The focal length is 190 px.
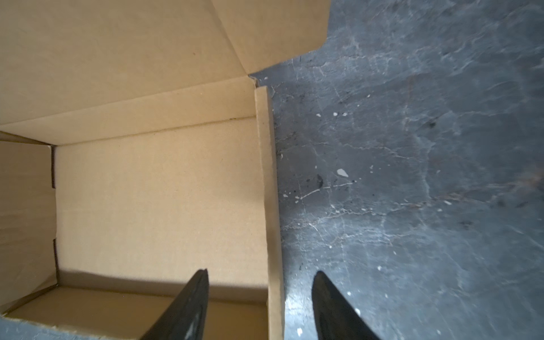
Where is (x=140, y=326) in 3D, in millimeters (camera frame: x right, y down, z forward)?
(-101, 123, 160)

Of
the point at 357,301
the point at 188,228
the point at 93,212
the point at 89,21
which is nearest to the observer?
the point at 89,21

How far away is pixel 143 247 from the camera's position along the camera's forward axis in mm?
201

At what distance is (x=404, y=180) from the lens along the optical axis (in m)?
0.148

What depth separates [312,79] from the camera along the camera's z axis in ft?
0.549

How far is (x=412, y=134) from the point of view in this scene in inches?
5.82

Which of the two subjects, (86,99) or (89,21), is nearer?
(89,21)

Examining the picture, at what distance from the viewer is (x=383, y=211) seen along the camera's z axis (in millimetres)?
151

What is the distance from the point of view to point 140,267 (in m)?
0.201

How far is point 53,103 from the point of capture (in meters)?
0.132

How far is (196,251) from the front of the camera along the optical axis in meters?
0.187

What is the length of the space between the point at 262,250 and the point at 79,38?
0.168m

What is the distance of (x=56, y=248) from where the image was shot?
231 mm

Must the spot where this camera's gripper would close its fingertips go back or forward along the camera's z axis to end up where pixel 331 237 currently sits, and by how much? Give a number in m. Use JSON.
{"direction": "forward", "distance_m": 0.065}

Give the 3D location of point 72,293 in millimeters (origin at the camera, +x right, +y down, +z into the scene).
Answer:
(-208, 128, 211)

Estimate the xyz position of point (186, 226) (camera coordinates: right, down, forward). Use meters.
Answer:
(-0.073, 0.053, 0.190)

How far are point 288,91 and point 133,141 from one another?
6.72 inches

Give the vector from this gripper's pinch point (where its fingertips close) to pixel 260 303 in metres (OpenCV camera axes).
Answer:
(0.001, 0.061, 0.076)

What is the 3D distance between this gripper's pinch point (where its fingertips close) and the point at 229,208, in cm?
9.3

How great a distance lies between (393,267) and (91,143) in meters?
0.325

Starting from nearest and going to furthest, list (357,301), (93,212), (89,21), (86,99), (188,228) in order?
1. (89,21)
2. (86,99)
3. (357,301)
4. (188,228)
5. (93,212)

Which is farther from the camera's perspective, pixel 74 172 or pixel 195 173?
pixel 74 172

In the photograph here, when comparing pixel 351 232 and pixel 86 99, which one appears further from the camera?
pixel 351 232

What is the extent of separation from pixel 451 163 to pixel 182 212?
23.0 cm

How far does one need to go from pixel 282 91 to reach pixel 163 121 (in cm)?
11.1

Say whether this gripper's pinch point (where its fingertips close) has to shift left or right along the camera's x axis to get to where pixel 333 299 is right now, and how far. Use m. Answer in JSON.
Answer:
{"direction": "right", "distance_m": 0.028}

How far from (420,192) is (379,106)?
70 millimetres
